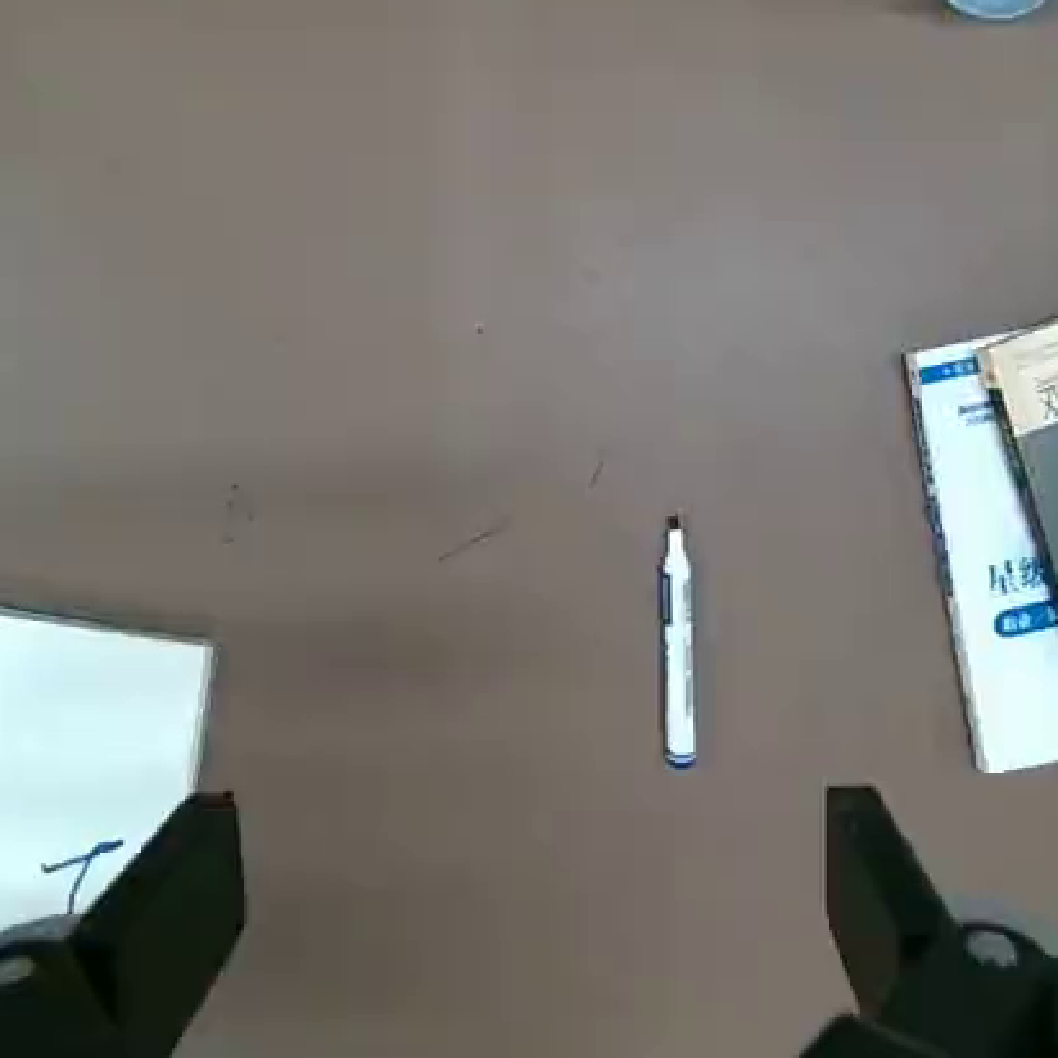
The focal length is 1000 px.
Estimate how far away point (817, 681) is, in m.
0.55
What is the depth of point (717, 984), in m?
0.56
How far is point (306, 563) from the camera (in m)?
0.54
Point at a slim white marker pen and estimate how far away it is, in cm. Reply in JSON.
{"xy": [676, 563], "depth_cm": 53.8}
